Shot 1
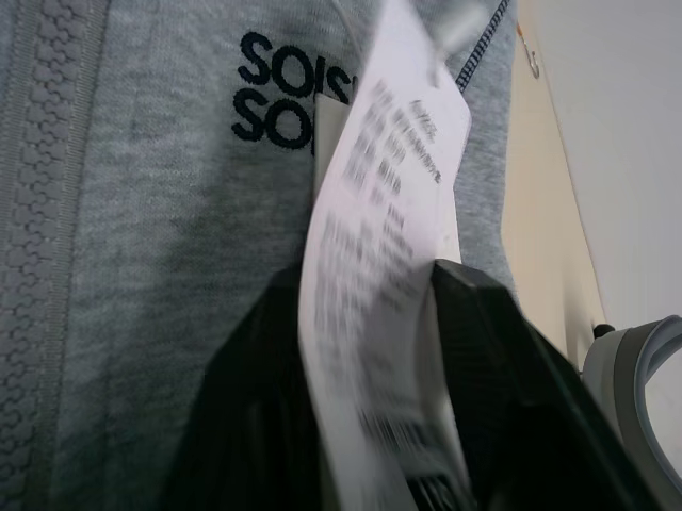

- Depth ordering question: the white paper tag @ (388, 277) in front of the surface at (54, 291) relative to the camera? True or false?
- false
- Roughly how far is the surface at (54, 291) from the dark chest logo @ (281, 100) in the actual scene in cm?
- 6.3 cm
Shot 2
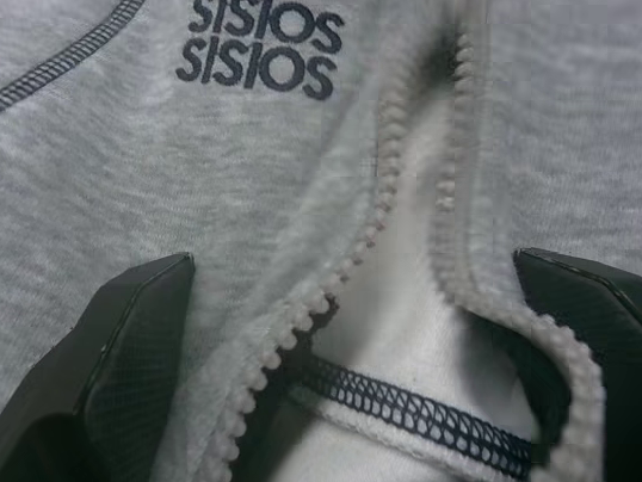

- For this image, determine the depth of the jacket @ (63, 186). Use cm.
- 9.6 cm
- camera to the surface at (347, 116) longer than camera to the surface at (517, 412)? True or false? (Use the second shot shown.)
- true
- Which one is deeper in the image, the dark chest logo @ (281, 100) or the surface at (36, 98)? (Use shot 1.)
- the dark chest logo @ (281, 100)
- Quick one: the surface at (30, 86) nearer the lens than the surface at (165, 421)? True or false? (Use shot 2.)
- false
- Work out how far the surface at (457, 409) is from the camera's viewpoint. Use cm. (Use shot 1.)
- 7.4 cm
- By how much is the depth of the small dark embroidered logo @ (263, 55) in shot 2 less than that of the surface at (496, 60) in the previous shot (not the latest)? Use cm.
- 5.0 cm
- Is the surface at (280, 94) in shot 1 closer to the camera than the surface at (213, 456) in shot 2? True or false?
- false
